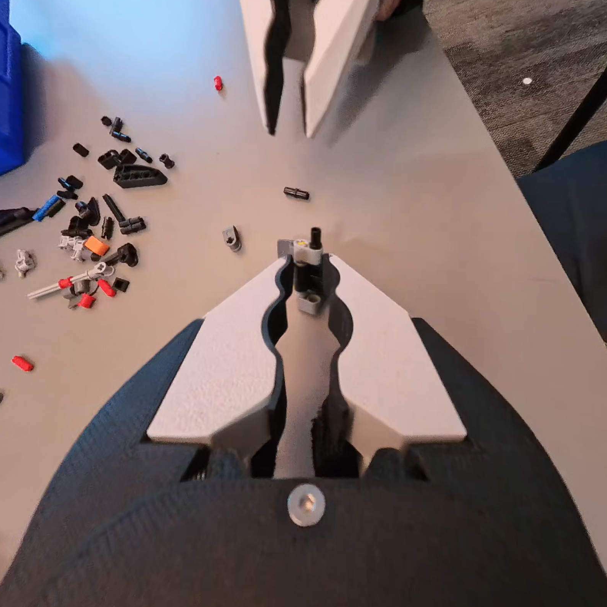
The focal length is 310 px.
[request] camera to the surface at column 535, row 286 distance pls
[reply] The surface at column 535, row 286 sits about 15.0 centimetres away.
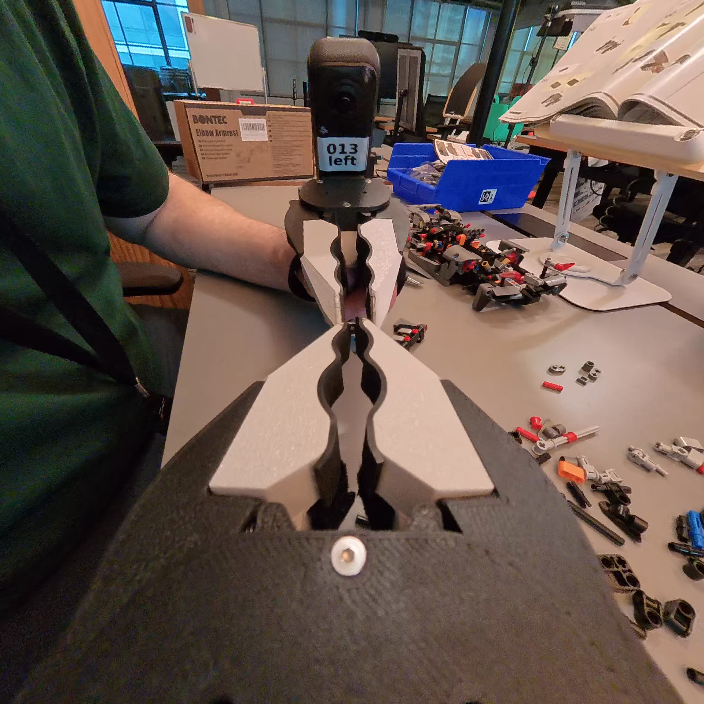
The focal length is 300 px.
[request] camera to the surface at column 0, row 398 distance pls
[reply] The surface at column 0, row 398 sits about 15.7 centimetres away.
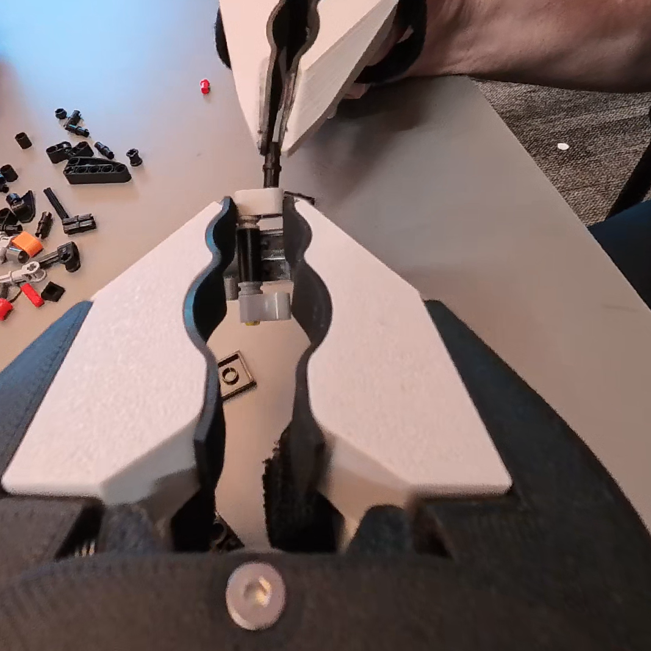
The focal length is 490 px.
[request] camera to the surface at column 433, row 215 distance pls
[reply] The surface at column 433, row 215 sits about 23.9 centimetres away.
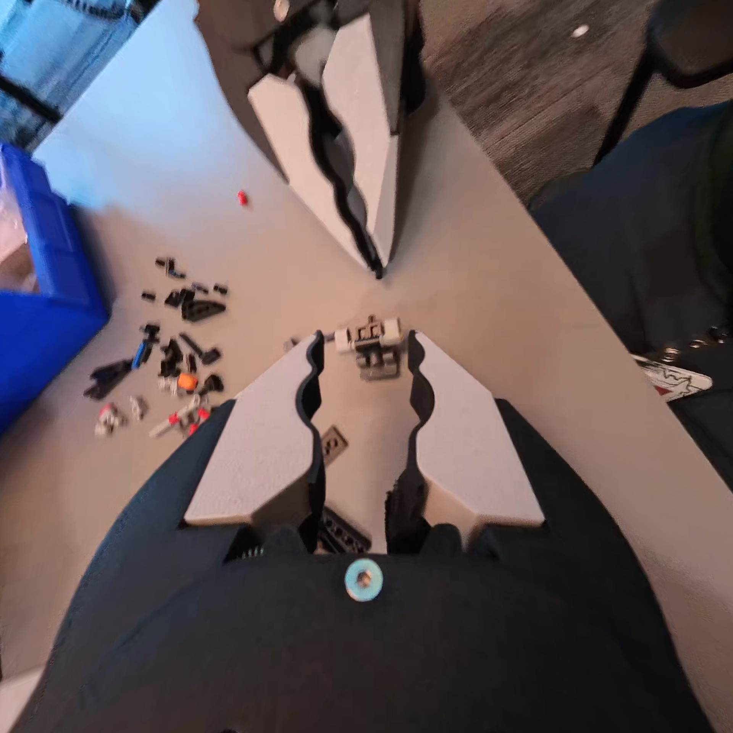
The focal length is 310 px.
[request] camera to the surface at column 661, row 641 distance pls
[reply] The surface at column 661, row 641 sits about 4.6 centimetres away.
